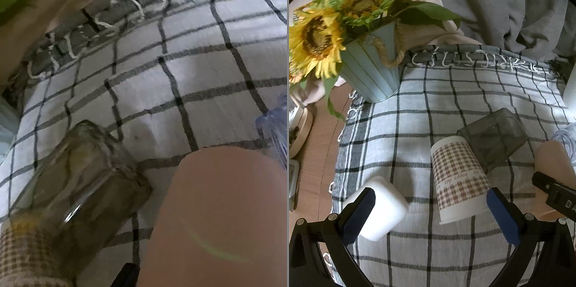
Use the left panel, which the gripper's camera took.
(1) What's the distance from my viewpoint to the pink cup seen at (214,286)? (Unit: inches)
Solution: 2.5 inches
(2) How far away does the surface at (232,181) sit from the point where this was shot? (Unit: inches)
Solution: 3.3 inches
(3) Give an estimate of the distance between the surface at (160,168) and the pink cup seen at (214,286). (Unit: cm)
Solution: 11.3 centimetres
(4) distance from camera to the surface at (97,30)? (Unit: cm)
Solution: 31.9 centimetres
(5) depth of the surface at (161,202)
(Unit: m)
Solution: 0.160 metres
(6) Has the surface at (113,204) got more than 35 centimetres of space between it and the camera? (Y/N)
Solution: N
